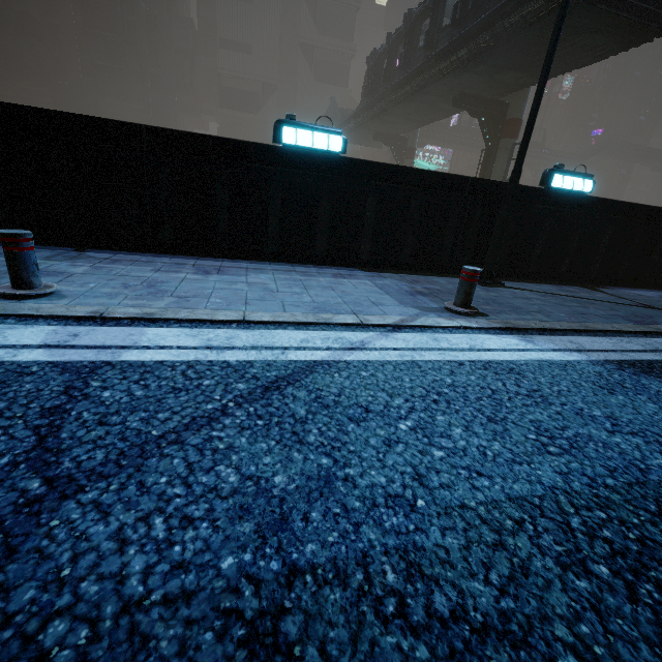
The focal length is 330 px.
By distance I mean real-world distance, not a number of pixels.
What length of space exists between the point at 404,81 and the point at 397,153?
487 inches

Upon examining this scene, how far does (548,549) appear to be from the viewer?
133 cm

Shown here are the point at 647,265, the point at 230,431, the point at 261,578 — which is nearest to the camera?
the point at 261,578

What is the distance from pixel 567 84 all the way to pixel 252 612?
9014cm

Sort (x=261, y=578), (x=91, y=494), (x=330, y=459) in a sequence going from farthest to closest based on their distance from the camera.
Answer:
(x=330, y=459)
(x=91, y=494)
(x=261, y=578)

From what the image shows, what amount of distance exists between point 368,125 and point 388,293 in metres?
31.2

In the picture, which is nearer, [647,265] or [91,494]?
[91,494]

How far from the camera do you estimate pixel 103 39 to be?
42938 mm

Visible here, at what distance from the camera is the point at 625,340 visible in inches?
165

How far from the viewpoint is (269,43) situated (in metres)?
49.9

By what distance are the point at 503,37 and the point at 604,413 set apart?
17519 millimetres

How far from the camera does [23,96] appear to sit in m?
45.8

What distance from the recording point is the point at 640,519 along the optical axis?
1529 mm

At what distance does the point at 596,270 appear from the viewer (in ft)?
26.9

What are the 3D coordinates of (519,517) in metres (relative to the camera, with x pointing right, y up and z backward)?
(0.83, -0.83, -1.46)

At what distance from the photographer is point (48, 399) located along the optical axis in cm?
184

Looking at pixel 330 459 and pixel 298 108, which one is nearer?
pixel 330 459

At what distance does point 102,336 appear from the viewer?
104 inches

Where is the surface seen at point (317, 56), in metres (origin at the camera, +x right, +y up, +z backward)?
(-2.21, 43.40, -52.31)

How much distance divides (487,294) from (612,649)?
5.43 meters

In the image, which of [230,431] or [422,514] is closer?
[422,514]

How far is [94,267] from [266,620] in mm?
4987

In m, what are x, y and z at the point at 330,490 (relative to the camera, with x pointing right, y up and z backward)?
(0.00, -0.72, -1.48)
